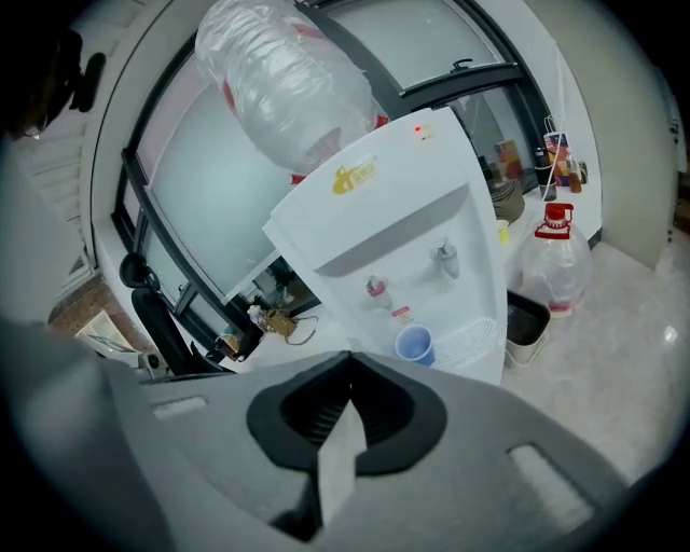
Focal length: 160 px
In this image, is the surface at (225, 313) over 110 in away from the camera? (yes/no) no
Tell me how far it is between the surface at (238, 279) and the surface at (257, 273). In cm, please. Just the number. 21.8
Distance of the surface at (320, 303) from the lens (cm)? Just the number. 100.3
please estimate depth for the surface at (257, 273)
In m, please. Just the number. 1.036
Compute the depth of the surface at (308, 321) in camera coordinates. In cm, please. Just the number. 92.4
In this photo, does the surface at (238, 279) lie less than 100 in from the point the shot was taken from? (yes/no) yes
